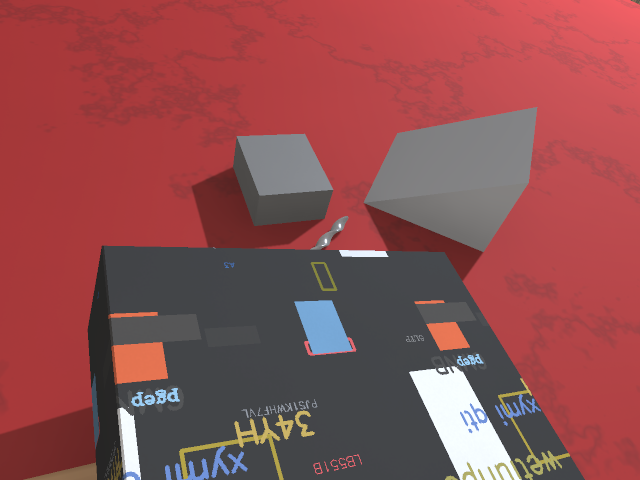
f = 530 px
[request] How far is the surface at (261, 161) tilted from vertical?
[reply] approx. 90°
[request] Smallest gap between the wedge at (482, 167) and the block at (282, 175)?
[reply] approx. 2.8 centimetres
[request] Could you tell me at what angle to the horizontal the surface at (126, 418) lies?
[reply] approx. 10°
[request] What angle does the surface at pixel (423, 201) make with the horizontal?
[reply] approx. 90°
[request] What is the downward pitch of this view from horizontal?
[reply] approx. 45°
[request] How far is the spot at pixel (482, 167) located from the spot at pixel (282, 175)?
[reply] approx. 11.1 centimetres
